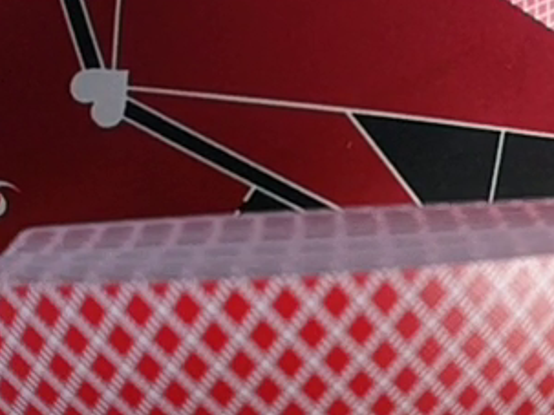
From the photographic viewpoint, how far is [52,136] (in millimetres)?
155

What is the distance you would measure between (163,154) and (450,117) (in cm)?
7.5

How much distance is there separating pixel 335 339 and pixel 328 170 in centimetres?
11.4

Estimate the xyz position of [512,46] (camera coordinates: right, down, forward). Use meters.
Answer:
(0.062, -0.042, 0.150)

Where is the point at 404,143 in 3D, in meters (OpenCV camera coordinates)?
(0.033, -0.017, 0.157)

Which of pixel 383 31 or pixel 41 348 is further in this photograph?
pixel 383 31

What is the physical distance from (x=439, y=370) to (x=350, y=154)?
0.370ft

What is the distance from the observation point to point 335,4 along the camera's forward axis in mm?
146

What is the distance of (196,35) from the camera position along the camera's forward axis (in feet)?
0.48

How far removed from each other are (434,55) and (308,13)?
3.4 cm

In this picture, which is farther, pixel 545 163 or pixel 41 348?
pixel 545 163

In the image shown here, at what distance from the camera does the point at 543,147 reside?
158 mm

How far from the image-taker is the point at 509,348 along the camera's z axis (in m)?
0.05

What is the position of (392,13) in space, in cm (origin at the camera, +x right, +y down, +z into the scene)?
(2.9, -4.8, 14.7)

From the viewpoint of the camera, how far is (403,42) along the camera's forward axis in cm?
14.9

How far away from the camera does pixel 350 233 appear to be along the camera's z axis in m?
0.05

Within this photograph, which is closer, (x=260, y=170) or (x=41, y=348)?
(x=41, y=348)

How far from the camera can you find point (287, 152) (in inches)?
6.21

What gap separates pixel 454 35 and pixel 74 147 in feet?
0.34

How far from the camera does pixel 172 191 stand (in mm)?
160

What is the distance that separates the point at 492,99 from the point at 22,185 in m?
0.13
